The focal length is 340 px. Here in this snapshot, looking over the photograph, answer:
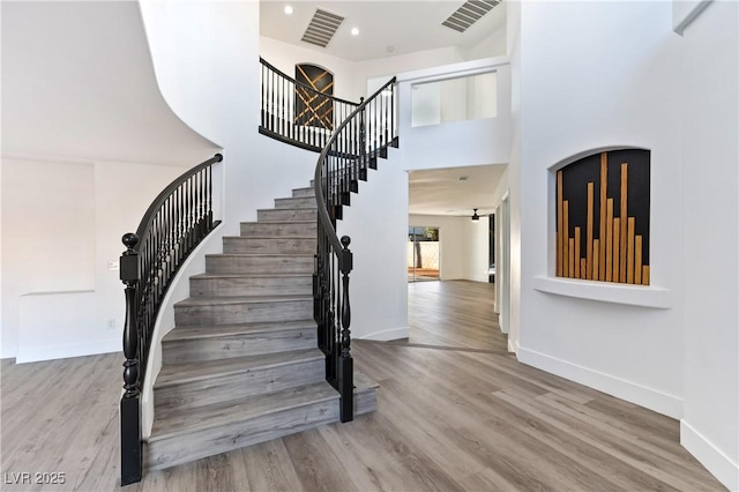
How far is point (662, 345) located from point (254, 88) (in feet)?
16.6

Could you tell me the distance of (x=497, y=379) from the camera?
321cm

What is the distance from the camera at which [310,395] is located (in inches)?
94.6

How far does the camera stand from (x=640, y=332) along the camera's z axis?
2.68 metres

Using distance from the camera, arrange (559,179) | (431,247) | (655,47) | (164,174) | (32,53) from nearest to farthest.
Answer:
(32,53) < (655,47) < (559,179) < (164,174) < (431,247)

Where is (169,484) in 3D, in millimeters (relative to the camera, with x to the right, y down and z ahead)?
(-1046, 1245, 1777)

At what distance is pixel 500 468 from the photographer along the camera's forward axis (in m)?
1.91

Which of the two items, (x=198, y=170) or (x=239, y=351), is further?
(x=198, y=170)

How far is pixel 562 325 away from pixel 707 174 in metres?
1.79

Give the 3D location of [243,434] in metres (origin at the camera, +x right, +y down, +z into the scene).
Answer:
(-0.78, 1.17, 2.11)

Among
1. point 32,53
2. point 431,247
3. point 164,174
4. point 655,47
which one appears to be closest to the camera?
point 32,53

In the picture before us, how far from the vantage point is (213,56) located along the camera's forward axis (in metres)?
3.85

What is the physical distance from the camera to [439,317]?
646cm

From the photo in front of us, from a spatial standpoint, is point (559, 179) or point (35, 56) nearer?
point (35, 56)

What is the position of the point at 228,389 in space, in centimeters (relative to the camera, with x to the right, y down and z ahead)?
(-96, 98, 232)

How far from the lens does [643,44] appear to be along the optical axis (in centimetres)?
266

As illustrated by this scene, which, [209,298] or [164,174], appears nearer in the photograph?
[209,298]

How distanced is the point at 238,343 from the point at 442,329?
3621 millimetres

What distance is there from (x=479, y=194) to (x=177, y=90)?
597 centimetres

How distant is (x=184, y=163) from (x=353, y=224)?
95.1 inches

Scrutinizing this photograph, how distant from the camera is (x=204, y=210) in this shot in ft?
12.2

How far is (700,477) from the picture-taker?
1822 millimetres

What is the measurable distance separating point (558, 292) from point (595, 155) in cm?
131
